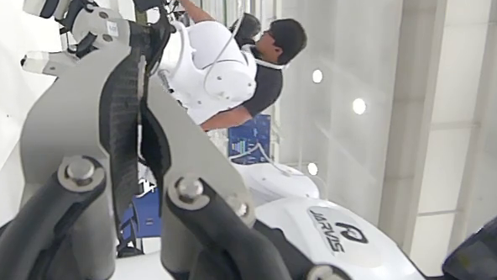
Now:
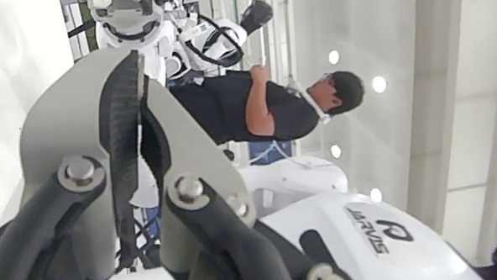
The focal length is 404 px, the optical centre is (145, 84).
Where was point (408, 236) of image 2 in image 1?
[363, 239]
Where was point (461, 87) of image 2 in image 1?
[437, 114]
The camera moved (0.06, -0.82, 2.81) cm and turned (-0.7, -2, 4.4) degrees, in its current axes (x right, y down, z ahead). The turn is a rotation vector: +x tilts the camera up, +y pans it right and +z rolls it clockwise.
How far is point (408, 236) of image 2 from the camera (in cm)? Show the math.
Same point in image 1: (363, 239)
Lens distortion: too large to triangulate
Depth by eye ≈ 38.5 cm
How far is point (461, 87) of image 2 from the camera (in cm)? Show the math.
Same point in image 1: (437, 114)
Lens distortion: too large to triangulate
Depth by eye ≈ 350.1 cm
